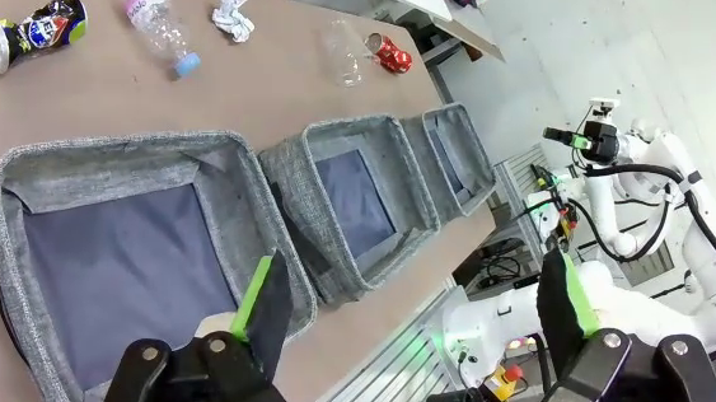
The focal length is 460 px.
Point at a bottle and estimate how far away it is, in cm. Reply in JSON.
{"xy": [146, 1], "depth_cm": 47.1}
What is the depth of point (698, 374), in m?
0.074
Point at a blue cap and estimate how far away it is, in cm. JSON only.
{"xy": [191, 61], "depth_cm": 51.4}
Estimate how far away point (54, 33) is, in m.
0.356
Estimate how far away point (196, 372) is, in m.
0.088
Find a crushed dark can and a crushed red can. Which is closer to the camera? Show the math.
Crushed dark can: at (56, 26), depth: about 35.7 cm
Crushed red can: at (394, 59), depth: about 101.4 cm
Comparison: 35.7 < 101.4
Closer to the camera: crushed dark can
